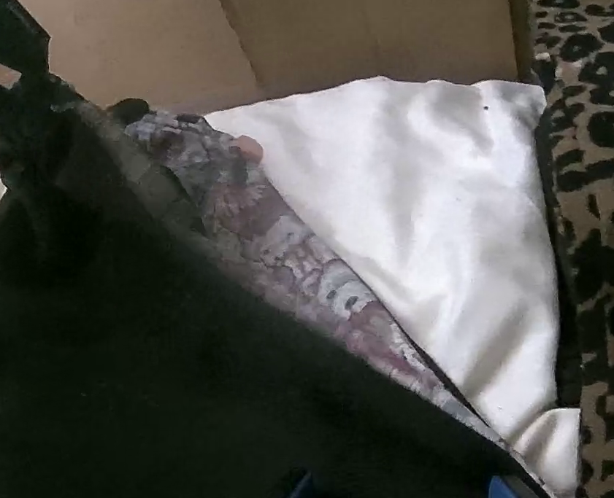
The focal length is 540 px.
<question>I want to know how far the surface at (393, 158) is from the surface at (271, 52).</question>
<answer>It comes to 8.3in.</answer>
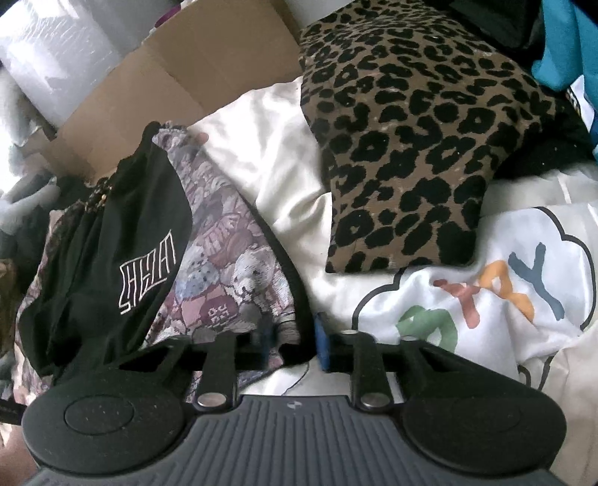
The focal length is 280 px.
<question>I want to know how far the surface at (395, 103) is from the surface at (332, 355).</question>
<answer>It comes to 7.0in.</answer>
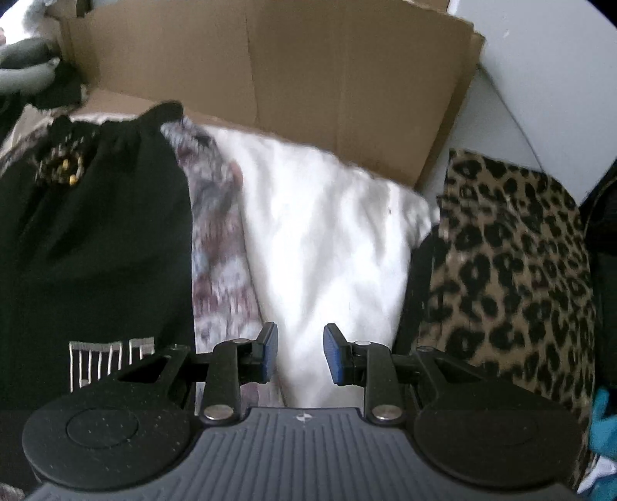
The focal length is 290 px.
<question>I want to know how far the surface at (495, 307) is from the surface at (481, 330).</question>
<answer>It comes to 0.8in.</answer>
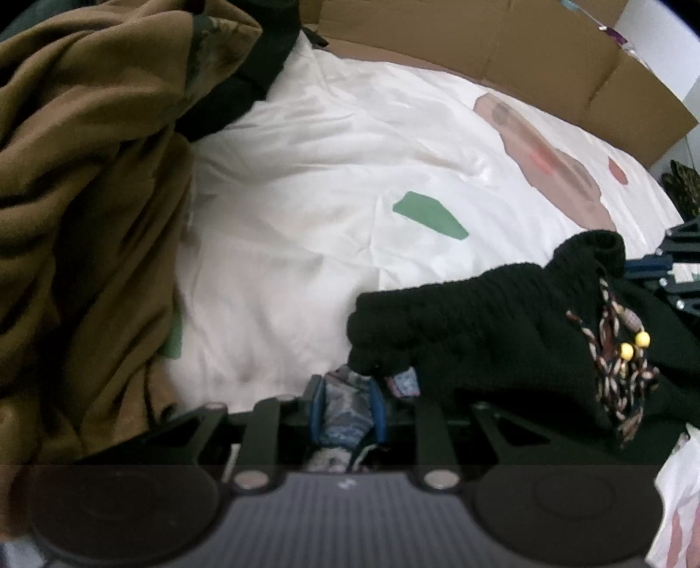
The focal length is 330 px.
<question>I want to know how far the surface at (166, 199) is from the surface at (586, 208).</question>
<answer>It comes to 16.4in.</answer>
